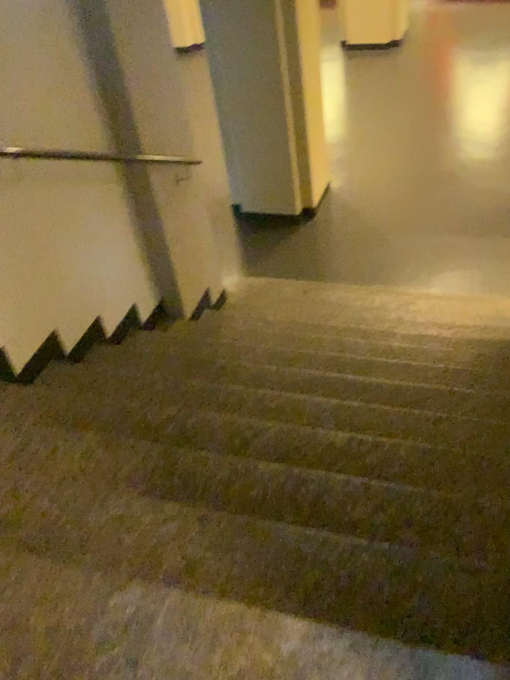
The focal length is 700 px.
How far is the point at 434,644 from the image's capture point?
1.42 meters

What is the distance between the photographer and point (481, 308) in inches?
178

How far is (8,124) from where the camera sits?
2727mm

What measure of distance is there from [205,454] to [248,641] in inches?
38.9

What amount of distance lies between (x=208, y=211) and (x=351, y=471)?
2.51 m

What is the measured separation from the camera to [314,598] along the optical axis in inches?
61.2

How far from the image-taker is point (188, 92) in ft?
12.5

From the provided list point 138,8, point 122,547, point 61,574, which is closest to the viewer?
point 61,574

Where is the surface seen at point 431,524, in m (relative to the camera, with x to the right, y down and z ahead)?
(0.46, 0.49, 1.83)

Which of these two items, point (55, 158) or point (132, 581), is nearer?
point (132, 581)

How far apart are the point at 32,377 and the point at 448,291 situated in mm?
3072

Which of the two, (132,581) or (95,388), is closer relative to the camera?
(132,581)

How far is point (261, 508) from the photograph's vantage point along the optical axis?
197 centimetres

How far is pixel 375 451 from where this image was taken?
2.34 meters

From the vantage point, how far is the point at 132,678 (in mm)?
1327

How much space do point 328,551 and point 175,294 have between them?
263 centimetres

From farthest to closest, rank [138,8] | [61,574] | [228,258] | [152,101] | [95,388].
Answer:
[228,258] → [152,101] → [138,8] → [95,388] → [61,574]

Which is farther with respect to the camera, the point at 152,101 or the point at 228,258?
the point at 228,258

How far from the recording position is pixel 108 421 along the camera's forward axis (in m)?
2.55

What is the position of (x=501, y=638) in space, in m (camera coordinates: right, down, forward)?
(0.50, 0.61, 1.42)

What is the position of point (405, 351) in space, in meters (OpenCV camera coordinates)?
(0.76, 0.06, 3.55)

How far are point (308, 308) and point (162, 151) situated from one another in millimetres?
1339

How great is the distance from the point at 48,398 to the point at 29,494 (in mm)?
796
